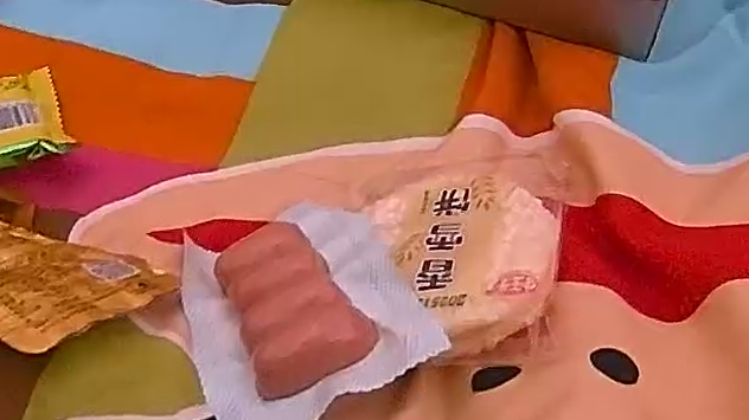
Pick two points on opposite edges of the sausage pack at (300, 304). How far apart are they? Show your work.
True size ≈ 6.3 cm
Edge pixels: (193, 362), (387, 257)
Apparent size = sqrt((387 - 193)^2 + (362 - 257)^2) = 221 px
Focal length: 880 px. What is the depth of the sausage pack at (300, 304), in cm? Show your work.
Depth = focal length * true size / apparent size = 880 * 6.3 / 221 = 25.1 cm
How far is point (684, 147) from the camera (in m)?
0.304
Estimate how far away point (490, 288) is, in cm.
23.6
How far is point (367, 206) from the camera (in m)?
0.290
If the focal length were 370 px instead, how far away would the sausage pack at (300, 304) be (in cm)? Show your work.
Depth = focal length * true size / apparent size = 370 * 6.3 / 221 = 10.5 cm
